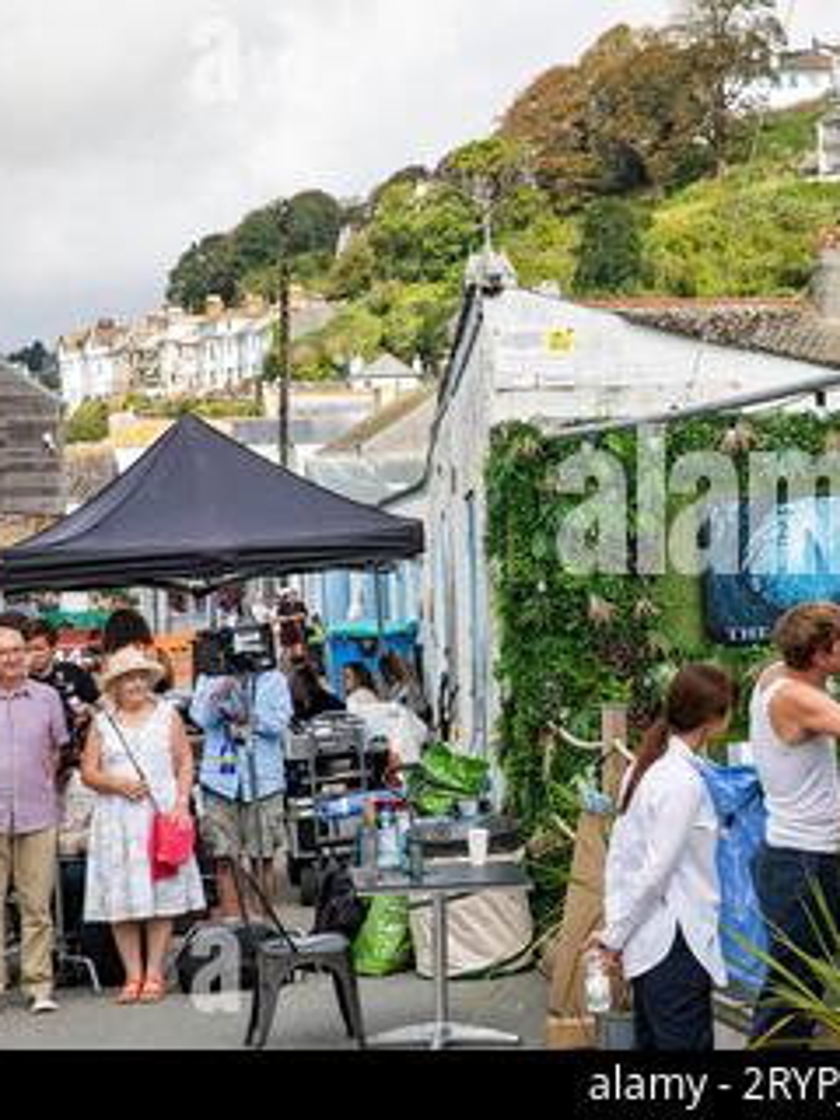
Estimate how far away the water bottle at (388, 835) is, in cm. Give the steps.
Edge pixels: (389, 808), (390, 870)
Actual size ≈ 27.2 cm
Size in the image = √((390 − 389)² + (870 − 808)²) = 62 px
Focal length ≈ 2540 px
Distance = focal length × actual size / size in the image = 2540 × 27.2 / 62 = 1114.3 cm
